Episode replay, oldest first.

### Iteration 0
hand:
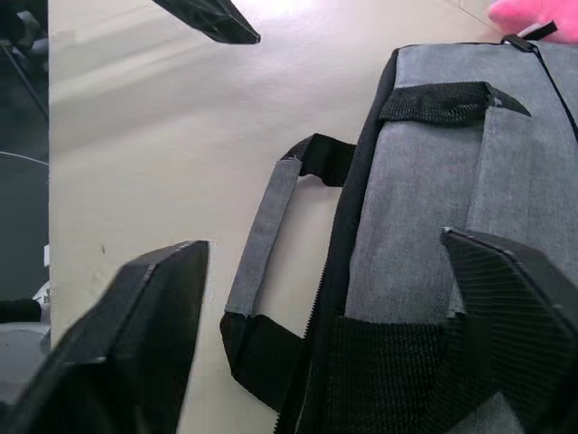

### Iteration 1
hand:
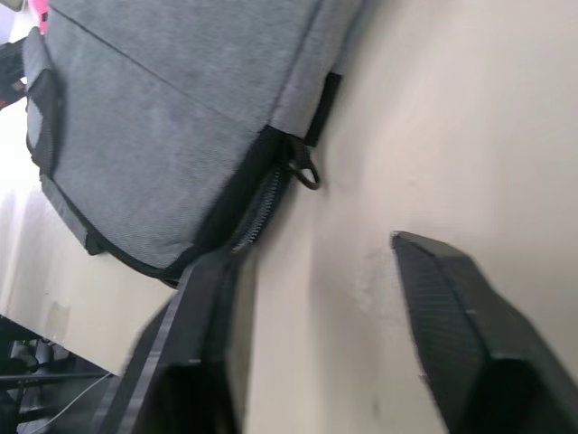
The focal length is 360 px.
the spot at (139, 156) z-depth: 16 cm
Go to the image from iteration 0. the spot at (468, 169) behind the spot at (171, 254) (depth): 8 cm
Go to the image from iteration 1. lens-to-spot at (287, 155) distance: 12 cm
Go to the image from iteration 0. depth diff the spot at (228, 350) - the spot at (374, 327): 5 cm
